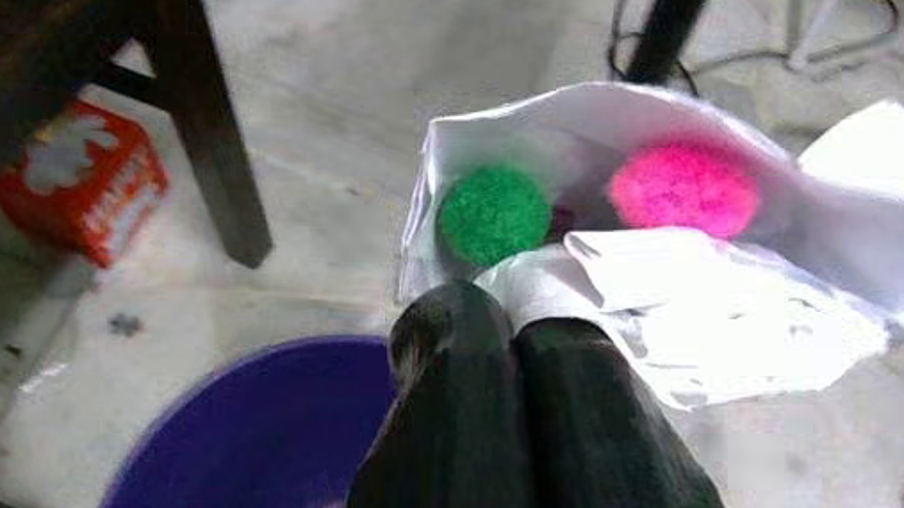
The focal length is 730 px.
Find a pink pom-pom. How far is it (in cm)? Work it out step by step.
Location: (682, 189)
Edge pixels: (613, 178), (759, 198)
Span in the image = √((759 − 613)² + (198 − 178)²) = 147 px
Actual span ≈ 2.5 cm
Distance from the camera = focal length × actual span ÷ span in the image = 730 × 2.5 ÷ 147 = 12.4 cm
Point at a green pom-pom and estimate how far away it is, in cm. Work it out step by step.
Location: (493, 214)
Edge pixels: (435, 239), (541, 192)
Span in the image = √((541 − 435)² + (239 − 192)²) = 116 px
Actual span ≈ 2.1 cm
Distance from the camera = focal length × actual span ÷ span in the image = 730 × 2.1 ÷ 116 = 13.2 cm
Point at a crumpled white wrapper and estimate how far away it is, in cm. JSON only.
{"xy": [712, 318], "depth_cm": 11.5}
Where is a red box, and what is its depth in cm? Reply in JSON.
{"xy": [88, 186], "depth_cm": 71.7}
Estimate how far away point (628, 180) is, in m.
0.13
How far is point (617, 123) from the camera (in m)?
0.12
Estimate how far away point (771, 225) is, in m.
0.13
